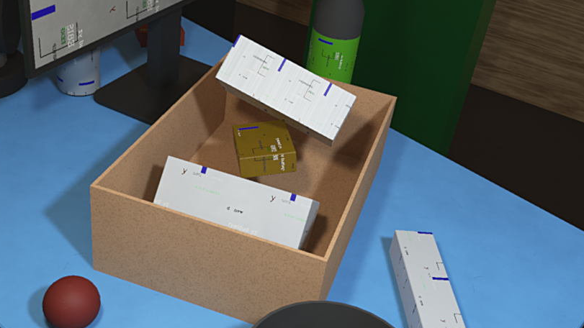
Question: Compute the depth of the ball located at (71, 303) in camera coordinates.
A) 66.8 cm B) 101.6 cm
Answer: A

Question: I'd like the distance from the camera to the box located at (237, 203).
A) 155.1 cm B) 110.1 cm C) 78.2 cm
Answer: C

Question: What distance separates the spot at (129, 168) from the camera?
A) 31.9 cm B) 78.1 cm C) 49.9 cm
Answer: B

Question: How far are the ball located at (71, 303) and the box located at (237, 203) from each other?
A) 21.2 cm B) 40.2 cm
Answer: A

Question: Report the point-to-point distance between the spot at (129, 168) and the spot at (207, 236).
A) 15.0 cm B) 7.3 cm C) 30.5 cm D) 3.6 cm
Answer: A

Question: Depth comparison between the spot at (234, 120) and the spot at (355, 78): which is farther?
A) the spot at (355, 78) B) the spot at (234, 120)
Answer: A

